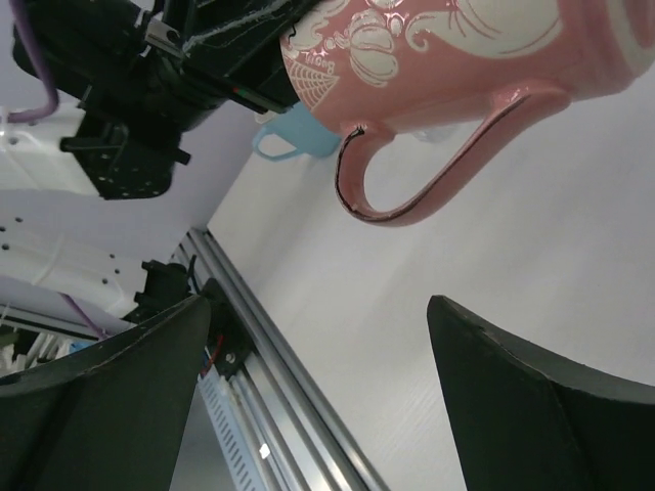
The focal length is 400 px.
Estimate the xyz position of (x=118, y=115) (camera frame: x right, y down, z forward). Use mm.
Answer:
(-143, -91, 271)

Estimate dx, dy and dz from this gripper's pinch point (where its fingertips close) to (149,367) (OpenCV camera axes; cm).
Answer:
(-4.0, 0.9, -5.1)

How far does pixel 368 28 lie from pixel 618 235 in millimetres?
263

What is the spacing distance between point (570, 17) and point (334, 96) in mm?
85

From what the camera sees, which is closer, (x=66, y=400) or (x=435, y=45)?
(x=66, y=400)

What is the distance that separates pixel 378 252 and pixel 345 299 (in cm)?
6.6

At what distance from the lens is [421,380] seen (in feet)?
1.174

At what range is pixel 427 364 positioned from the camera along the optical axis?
360 millimetres

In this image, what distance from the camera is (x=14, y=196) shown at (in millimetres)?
683

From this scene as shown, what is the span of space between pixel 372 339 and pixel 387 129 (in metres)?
0.283

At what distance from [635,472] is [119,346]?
100 mm

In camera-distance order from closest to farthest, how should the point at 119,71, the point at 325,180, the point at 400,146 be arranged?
the point at 119,71 < the point at 400,146 < the point at 325,180

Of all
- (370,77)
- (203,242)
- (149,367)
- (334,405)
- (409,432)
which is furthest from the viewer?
(203,242)

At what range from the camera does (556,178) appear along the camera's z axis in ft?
1.125

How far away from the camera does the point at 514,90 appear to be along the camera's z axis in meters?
0.124

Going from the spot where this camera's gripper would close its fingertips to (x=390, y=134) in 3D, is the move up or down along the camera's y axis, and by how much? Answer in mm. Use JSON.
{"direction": "up", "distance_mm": 70}

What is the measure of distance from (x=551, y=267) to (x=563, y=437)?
28.7cm

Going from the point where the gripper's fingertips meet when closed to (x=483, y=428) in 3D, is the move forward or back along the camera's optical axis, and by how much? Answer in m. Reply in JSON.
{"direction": "back", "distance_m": 0.049}

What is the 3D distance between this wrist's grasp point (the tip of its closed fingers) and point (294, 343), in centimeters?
36.1

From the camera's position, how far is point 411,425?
34.8 centimetres

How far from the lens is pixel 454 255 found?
1.260 feet

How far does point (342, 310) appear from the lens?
0.459 metres

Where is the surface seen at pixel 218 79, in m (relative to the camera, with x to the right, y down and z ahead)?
(-0.053, -0.083, 0.194)

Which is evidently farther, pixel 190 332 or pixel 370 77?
pixel 370 77

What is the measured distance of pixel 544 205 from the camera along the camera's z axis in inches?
13.41

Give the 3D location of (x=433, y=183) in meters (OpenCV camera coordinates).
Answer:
(0.039, -0.024, 0.146)

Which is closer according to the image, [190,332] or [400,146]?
[190,332]
